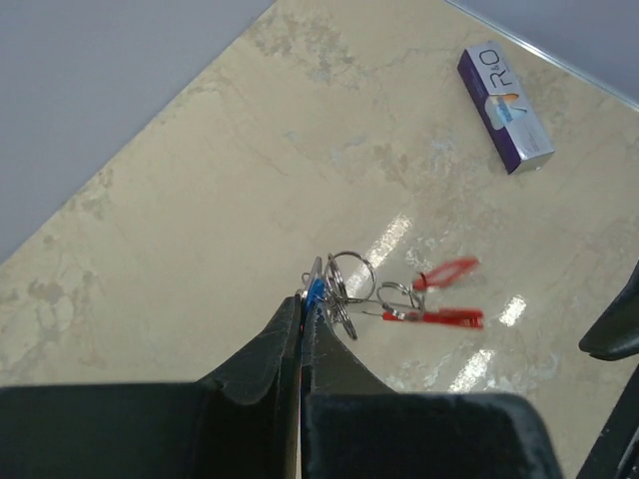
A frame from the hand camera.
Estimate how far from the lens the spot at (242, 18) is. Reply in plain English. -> I'd estimate 23.4 inches.
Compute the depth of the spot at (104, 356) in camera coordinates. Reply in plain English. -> It's about 18.5 inches away.
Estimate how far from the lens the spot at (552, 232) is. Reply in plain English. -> The depth is 19.8 inches.
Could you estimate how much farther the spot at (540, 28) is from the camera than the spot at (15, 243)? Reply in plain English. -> It's 3.8 inches deeper.
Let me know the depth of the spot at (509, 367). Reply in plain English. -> The spot at (509, 367) sits about 18.0 inches away.
